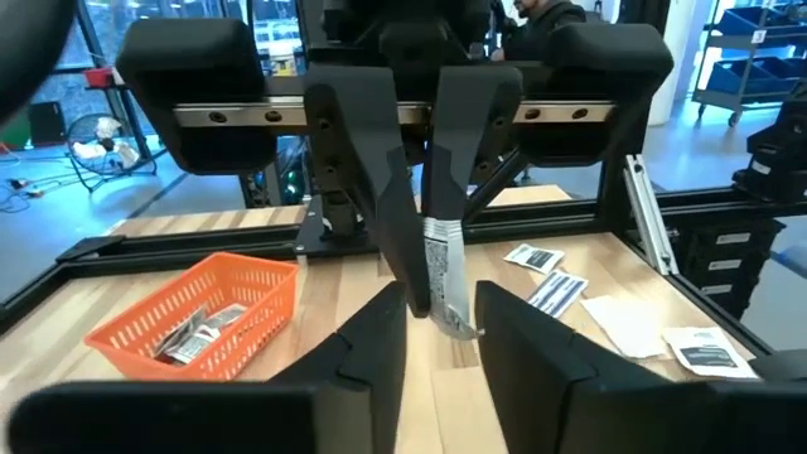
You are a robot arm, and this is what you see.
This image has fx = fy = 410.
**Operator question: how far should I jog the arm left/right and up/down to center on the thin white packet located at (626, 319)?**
Right by 0.208 m, down by 0.166 m.

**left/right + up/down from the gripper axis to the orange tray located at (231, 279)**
Left by 0.211 m, down by 0.155 m.

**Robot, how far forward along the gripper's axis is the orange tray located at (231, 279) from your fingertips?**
Approximately 0.321 m.

